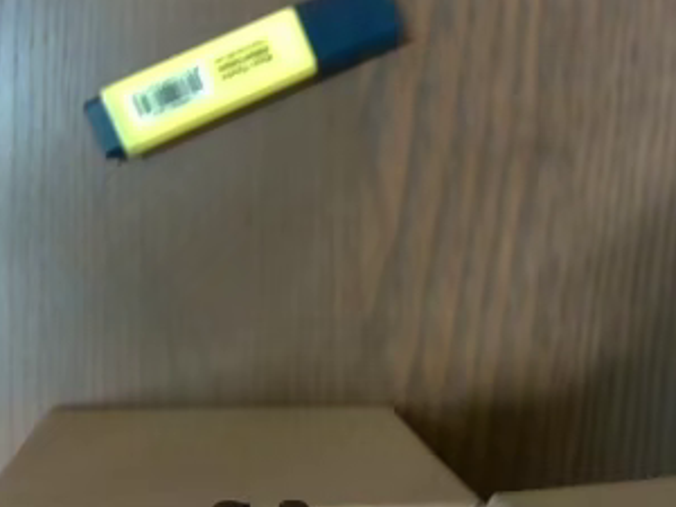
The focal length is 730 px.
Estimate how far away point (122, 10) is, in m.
0.268
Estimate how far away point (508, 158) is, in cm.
28.6
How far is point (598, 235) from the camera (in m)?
0.292
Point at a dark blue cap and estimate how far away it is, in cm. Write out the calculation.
Location: (348, 16)
Endpoints: (309, 41), (396, 4)
Span in pixels = √((396 − 309)² + (41 − 4)²) = 95 px
Actual span ≈ 3.4 cm
Distance from the camera = focal length × actual span ÷ span in pixels = 730 × 3.4 ÷ 95 = 26.1 cm
